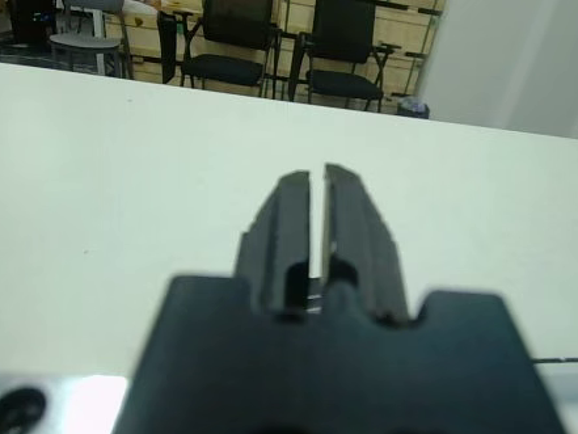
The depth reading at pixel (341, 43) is 2.40 m.
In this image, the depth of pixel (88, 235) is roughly 0.29 m.
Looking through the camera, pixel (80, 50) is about 2.06 m away.
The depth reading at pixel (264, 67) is 2.40 m.
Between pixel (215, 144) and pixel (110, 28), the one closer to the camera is pixel (215, 144).
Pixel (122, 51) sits 2.53 m from the camera.
